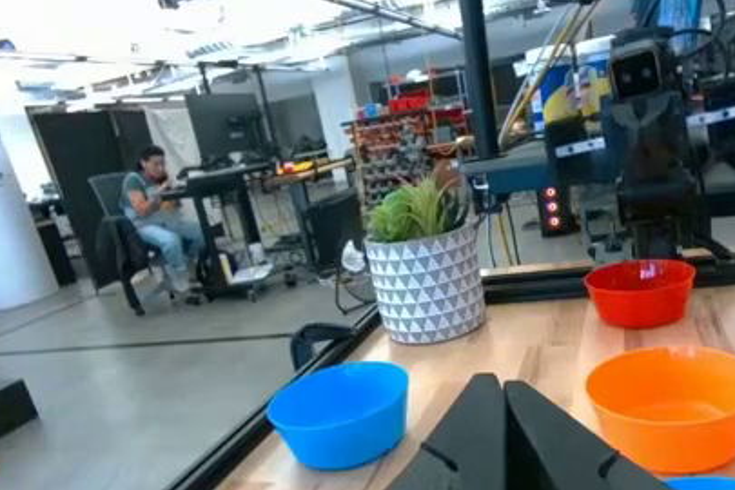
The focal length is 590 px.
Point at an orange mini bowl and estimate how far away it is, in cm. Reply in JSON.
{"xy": [674, 394], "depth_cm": 40.0}
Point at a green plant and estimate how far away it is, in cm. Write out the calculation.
Location: (420, 213)
Edge pixels: (369, 226), (457, 197)
Size in the image = sqrt((457 - 369)**2 + (226 - 197)**2) = 93 px
Real size ~ 10.1 cm
Depth = focal length * real size / size in the image = 590 * 10.1 / 93 = 64.1 cm
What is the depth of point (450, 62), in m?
4.766
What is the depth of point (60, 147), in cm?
453.9
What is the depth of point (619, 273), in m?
0.603
